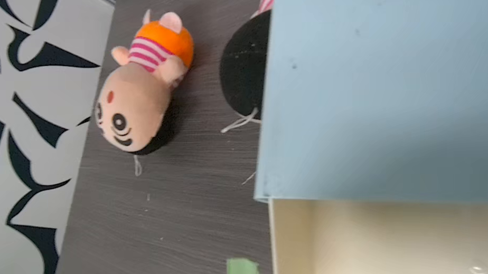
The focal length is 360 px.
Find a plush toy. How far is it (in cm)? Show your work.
Position in the image: (132, 103)
Edges: (125, 150), (161, 16)
Size in the image = sqrt((161 - 125)**2 + (150 - 16)**2) = 139 px
Physical size ~ 17.7 cm
Distance from the camera = focal length * physical size / size in the image = 360 * 17.7 / 139 = 45.8 cm
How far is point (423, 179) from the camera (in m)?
0.124
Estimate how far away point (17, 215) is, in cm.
66.9
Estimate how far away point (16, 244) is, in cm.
66.7
